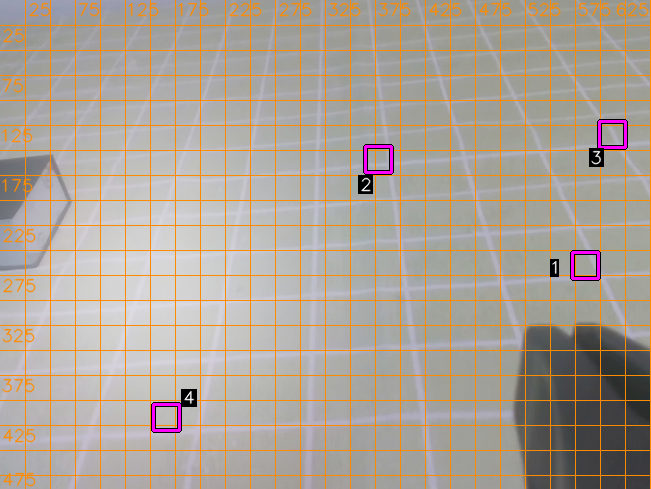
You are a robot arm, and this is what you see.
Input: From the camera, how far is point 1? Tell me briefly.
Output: I'd say 34.0 cm.
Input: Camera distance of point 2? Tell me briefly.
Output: It's about 43.5 cm away.
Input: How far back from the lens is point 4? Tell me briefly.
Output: It's about 28.9 cm away.
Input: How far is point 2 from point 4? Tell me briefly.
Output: About 22.5 cm apart.
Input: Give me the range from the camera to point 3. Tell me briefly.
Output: It's roughly 43.2 cm from the lens.
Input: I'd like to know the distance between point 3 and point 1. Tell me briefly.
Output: approx 13.5 cm
